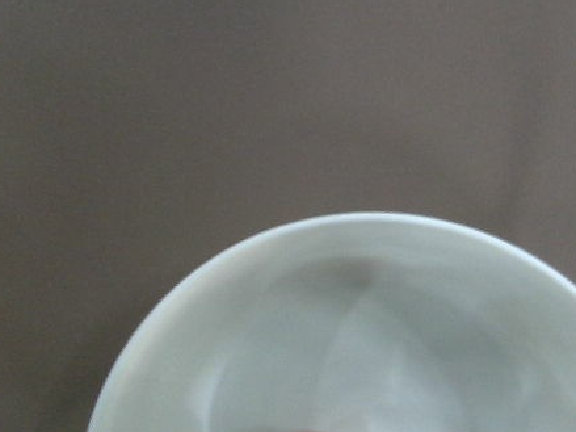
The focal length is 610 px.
- The spot at 492,279 — depth?
- around 0.133 m
- The spot at 67,302: more than 0.3 m from the lens or not? Return a boolean.
- false
- Given the spot at 403,238 and the spot at 352,124, return the one farther from the camera.
- the spot at 352,124
